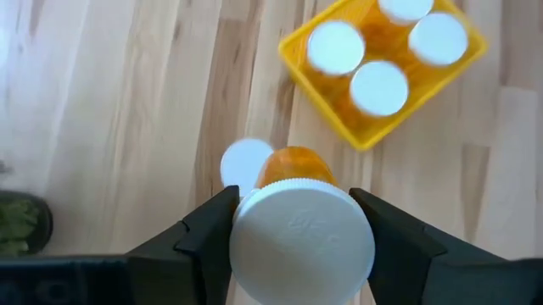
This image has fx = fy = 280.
How far would the fingers have to move in a straight line to touch the white cap located at (302, 242) in cm? Leave out the unit. 3.1
